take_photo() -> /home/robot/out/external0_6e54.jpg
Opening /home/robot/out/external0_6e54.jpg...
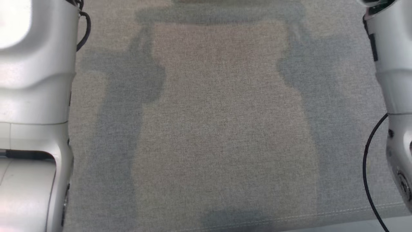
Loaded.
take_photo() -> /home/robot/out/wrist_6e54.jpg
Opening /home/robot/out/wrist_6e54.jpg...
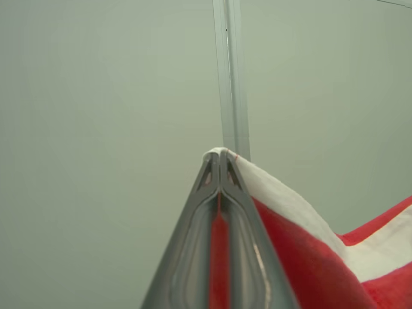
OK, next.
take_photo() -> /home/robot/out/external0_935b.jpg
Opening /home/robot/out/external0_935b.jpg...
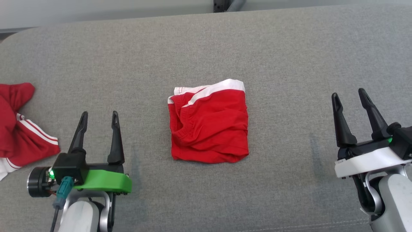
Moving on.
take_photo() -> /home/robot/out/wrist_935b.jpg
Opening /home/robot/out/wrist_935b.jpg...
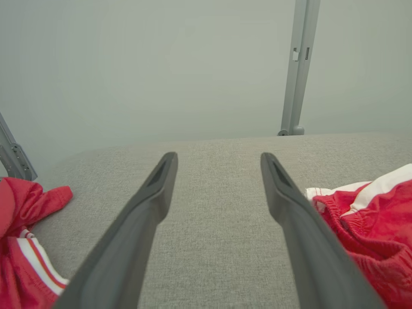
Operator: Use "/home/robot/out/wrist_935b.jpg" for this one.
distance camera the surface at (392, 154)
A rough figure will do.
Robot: 34 centimeters.
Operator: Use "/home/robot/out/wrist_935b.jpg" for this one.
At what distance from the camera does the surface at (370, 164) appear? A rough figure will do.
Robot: 31 centimeters.
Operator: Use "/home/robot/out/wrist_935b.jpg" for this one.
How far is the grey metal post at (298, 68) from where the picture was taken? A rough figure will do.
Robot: 62 centimeters.
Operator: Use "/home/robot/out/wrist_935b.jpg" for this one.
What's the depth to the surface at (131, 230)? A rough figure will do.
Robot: 7 centimeters.
